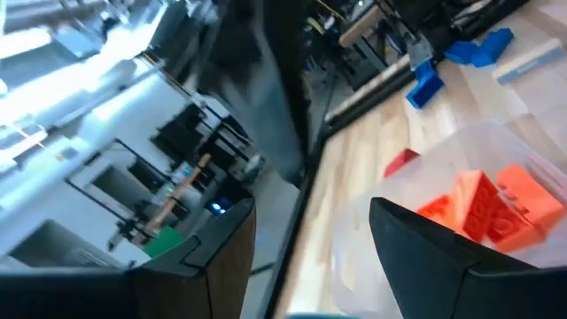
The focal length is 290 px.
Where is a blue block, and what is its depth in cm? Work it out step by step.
Position in the image: (489, 52)
Opposite edges: (483, 41), (501, 54)
Size in pixels = sqrt((501 - 483)**2 + (54 - 41)**2) = 22 px
True size ~ 3.7 cm
Distance = focal length * true size / size in pixels = 290 * 3.7 / 22 = 48.8 cm
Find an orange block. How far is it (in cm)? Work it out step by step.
Position in the image: (538, 206)
Opposite edges: (516, 209), (540, 184)
Size in pixels = sqrt((540 - 516)**2 + (209 - 184)**2) = 35 px
True size ~ 2.6 cm
Distance = focal length * true size / size in pixels = 290 * 2.6 / 35 = 21.5 cm
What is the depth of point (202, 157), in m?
3.983
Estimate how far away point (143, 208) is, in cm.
352.5
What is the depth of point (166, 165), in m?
4.209
